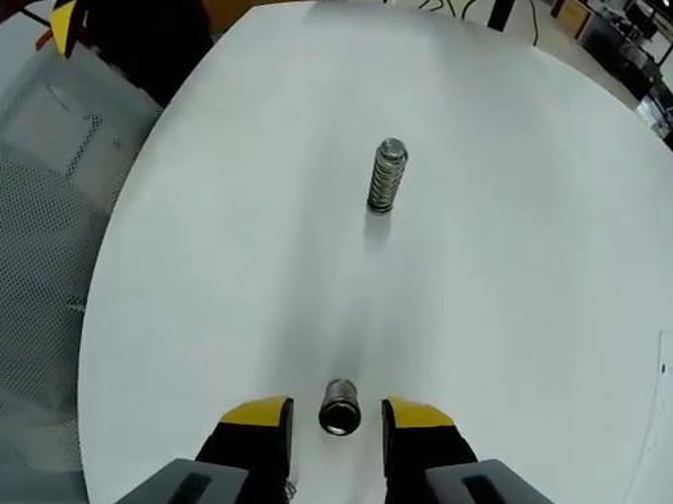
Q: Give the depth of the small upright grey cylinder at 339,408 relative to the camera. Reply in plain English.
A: The z-distance from the camera to the small upright grey cylinder at 339,408 is 0.086 m.
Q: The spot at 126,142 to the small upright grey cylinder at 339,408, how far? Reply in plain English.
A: A straight line from the spot at 126,142 to the small upright grey cylinder at 339,408 would be 0.291 m long.
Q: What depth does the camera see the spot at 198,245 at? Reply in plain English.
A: The distance from the camera to the spot at 198,245 is 0.169 m.
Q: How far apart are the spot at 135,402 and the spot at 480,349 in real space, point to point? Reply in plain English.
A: From the spot at 135,402 to the spot at 480,349 it is 0.228 m.
